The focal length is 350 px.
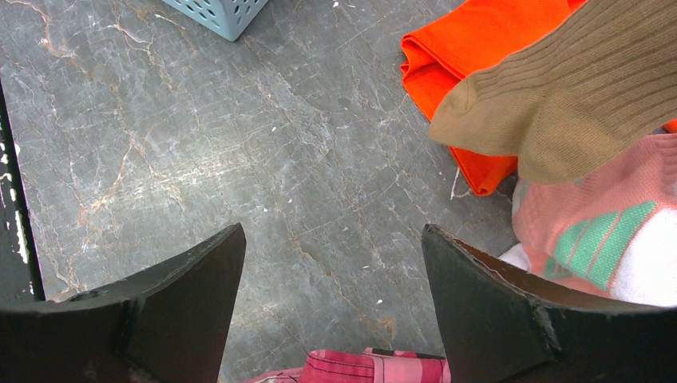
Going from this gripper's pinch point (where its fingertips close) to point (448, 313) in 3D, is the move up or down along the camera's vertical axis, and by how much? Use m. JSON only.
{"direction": "down", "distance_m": 0.024}

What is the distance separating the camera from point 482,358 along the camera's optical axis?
89 millimetres

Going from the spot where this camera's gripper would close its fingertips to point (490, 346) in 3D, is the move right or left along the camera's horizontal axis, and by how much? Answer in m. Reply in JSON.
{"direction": "right", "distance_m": 0.040}

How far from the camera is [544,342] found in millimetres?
62

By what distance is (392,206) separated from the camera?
0.33 metres

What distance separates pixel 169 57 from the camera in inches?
13.32

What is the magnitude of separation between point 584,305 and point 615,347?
16 mm

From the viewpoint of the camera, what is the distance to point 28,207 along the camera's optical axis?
0.30 meters

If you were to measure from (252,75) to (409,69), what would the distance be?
0.515 ft

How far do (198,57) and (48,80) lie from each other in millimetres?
137

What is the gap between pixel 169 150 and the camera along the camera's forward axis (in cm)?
32.0

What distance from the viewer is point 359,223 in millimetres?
325

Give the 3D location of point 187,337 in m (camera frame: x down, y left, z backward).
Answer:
(0.039, 0.040, -0.091)

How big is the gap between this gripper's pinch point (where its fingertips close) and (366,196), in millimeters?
185

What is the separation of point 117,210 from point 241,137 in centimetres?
12.6

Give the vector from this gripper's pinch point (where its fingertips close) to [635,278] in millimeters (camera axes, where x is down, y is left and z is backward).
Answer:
(27, -154, -25)

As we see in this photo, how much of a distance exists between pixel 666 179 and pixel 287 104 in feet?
0.94

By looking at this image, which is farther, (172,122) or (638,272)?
(172,122)

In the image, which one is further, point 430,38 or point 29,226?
point 430,38

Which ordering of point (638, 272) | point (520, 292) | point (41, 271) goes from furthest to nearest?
point (41, 271) > point (638, 272) > point (520, 292)

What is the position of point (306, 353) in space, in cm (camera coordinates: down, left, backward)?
(13.9, 2.6, -29.7)

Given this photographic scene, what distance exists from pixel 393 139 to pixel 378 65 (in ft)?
0.27

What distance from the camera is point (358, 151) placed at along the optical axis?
0.34 metres

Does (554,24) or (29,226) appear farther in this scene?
(554,24)

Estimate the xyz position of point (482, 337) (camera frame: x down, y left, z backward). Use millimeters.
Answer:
(37, -38, -89)

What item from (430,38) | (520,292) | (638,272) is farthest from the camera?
(430,38)

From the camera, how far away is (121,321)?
0.06m
